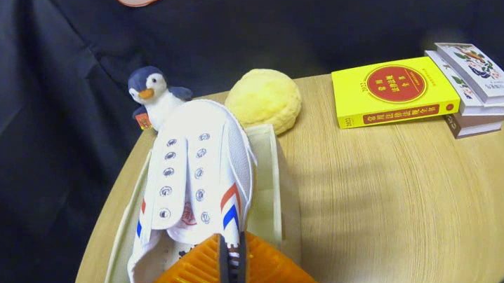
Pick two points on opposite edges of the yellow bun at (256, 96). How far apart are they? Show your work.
True span ≈ 14.2 cm
Opposite edges: (233, 85), (297, 117)
Span in pixels = √((297 - 233)² + (117 - 85)²) = 72 px
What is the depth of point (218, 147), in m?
0.164
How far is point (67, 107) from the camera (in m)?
0.757
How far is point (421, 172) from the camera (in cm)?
28.4
